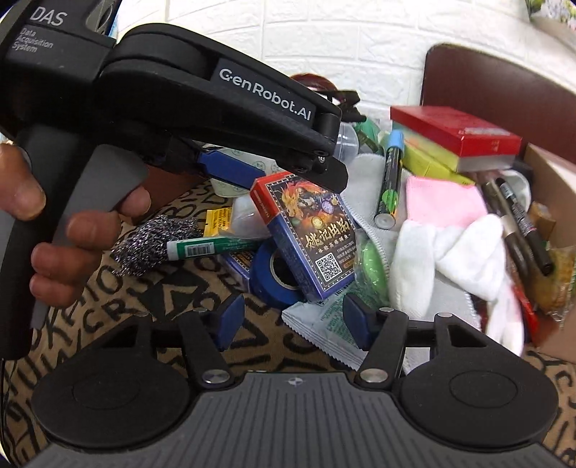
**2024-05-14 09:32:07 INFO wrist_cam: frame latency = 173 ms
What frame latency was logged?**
The logged frame latency was 173 ms.

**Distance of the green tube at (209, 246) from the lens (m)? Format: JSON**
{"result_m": 0.216}

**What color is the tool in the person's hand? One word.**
Black

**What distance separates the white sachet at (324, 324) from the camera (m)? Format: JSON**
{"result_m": 0.173}

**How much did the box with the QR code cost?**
I can't tell its price from the photo.

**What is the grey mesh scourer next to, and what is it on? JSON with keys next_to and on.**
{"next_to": "green tube", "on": "patterned tabletop"}

